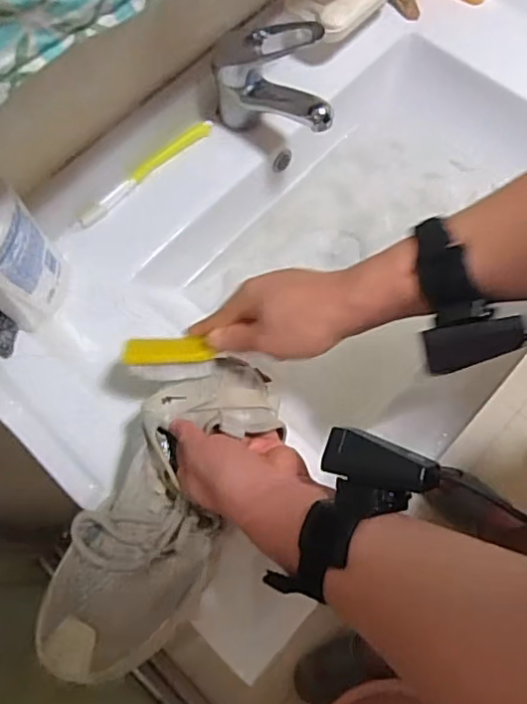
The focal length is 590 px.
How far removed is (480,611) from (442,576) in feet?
0.085

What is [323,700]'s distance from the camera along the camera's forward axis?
118.7 cm

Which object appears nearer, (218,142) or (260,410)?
(260,410)

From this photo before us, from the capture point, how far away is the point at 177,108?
654mm

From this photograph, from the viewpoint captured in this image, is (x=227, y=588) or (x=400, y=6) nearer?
(x=227, y=588)

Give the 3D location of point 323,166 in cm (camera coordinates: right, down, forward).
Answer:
(7.7, -23.9, 75.1)

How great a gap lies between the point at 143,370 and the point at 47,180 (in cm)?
24.8

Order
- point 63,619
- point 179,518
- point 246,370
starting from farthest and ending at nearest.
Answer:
point 246,370 > point 179,518 > point 63,619

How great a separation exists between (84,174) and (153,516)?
1.216 feet

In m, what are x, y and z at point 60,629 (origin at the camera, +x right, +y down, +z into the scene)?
(-0.142, 0.193, 0.422)

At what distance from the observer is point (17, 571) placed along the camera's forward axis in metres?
1.126

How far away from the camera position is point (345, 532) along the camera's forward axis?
14.07 inches

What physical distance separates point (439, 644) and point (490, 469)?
3.964 ft

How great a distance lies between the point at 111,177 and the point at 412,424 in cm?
41.0

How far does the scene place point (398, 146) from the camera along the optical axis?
0.755 metres

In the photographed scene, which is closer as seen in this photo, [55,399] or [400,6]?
[55,399]

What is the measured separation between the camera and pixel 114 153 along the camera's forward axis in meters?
0.639

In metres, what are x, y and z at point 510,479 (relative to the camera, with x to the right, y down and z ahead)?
(0.568, 0.292, 1.355)

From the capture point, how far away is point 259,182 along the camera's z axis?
693mm

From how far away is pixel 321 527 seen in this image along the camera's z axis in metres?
0.371

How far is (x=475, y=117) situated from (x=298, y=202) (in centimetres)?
24.8

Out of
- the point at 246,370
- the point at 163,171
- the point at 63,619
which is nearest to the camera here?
the point at 63,619

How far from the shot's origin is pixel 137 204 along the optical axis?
0.655 metres
